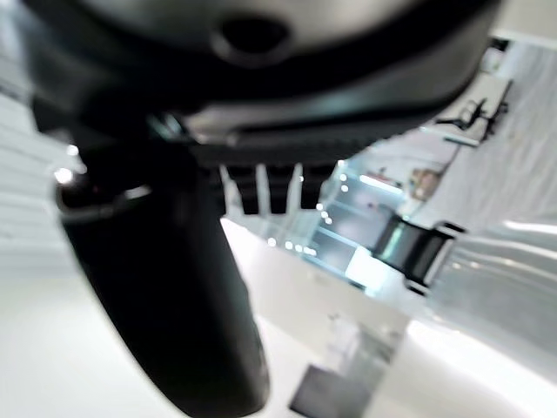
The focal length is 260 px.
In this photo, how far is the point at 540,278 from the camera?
28.5cm

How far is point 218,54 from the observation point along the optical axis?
44 mm

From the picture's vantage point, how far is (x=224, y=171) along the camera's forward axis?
4.09 inches

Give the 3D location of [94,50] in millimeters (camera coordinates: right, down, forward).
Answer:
(-29, -26, 41)

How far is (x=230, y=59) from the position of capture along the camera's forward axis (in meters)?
0.044

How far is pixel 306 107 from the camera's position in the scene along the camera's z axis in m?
0.051

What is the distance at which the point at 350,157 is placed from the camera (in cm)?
7.6

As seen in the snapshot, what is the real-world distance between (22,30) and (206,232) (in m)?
0.046

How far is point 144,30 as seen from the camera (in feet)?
0.133

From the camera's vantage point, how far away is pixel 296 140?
2.38 inches

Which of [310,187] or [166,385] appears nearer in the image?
[166,385]

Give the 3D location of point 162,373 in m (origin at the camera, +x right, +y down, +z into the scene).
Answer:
(-0.031, 0.041, 0.069)

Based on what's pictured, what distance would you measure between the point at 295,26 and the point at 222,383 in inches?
3.52

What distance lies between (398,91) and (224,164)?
47 mm

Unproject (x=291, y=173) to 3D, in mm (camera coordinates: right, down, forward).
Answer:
(6, -19, 112)

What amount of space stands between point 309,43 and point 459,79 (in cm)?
3.0

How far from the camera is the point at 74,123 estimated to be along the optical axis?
5.1 cm

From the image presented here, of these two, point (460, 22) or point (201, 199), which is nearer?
point (460, 22)

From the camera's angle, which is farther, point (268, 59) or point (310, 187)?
point (310, 187)

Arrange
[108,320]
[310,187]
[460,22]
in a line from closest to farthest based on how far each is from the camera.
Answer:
[460,22]
[108,320]
[310,187]

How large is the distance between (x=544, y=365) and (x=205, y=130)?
0.378 meters

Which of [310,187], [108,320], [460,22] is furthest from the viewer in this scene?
[310,187]

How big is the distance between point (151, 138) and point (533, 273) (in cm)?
40.9
